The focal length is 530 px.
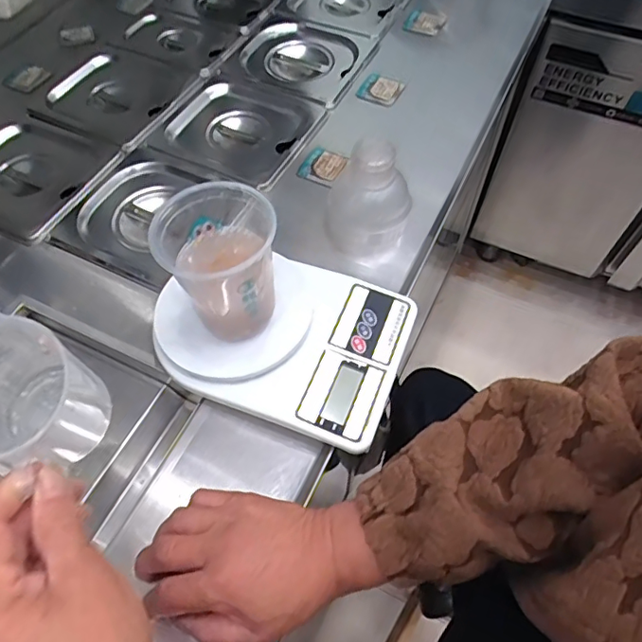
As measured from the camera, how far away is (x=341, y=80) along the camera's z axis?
2.401 ft

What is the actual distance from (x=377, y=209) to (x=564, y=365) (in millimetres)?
1127

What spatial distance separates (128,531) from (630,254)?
1.171 metres

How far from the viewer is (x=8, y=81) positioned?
0.703m

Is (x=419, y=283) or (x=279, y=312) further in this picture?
(x=419, y=283)

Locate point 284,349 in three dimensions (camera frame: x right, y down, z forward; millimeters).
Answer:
(-31, 25, 455)

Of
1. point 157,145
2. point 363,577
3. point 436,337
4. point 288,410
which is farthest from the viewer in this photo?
point 436,337

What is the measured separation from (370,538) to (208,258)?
0.230 m

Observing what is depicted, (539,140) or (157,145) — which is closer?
(157,145)

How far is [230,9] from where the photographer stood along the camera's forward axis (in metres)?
0.832

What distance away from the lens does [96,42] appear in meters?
0.766

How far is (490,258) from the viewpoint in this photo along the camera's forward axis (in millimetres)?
1579

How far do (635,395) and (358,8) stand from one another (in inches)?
30.55

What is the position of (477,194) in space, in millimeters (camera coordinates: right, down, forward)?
(369, -298, 1262)

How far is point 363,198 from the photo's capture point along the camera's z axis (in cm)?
52.3

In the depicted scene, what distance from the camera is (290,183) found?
622mm

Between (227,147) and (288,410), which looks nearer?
(288,410)

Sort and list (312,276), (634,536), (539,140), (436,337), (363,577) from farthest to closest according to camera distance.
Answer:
(436,337) → (539,140) → (312,276) → (363,577) → (634,536)

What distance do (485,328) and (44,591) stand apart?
140.2cm

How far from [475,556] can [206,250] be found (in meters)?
0.279

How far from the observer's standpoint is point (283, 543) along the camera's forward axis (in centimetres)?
35.4

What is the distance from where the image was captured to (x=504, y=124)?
109.9 cm

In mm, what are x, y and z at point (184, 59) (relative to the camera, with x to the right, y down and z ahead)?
(-193, -370, 746)
